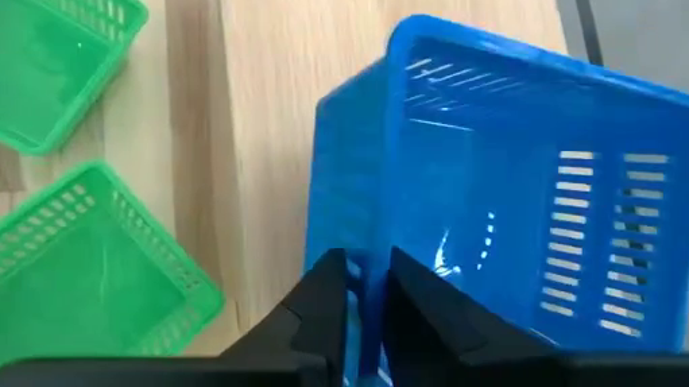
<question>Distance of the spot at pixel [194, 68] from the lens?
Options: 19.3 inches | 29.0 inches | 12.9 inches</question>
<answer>12.9 inches</answer>
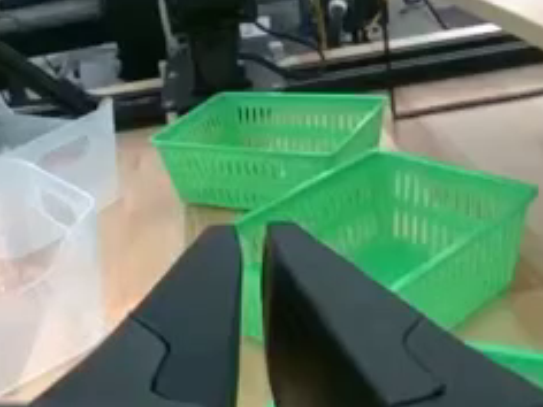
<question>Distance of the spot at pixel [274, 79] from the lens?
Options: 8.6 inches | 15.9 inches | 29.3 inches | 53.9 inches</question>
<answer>29.3 inches</answer>
